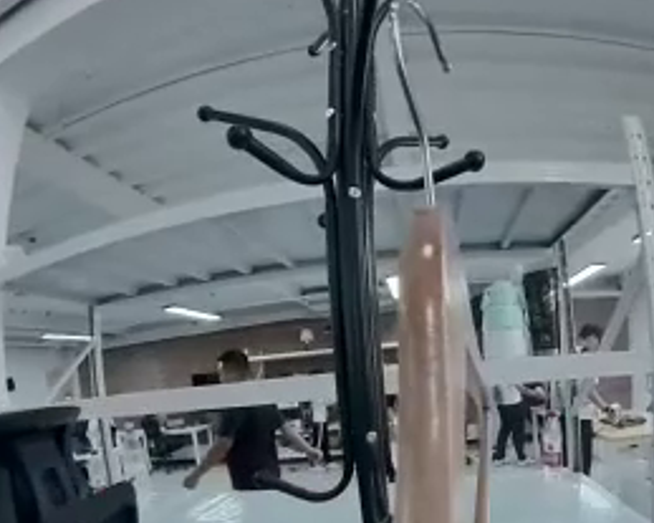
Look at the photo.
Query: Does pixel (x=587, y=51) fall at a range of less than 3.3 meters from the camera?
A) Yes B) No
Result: A
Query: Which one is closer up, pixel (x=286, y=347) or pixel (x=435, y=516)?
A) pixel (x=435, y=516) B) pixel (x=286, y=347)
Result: A
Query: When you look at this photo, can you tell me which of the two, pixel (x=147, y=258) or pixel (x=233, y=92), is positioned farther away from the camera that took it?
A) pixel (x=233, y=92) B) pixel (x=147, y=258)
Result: A
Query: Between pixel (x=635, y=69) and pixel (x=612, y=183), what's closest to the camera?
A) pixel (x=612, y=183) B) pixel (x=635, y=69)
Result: A
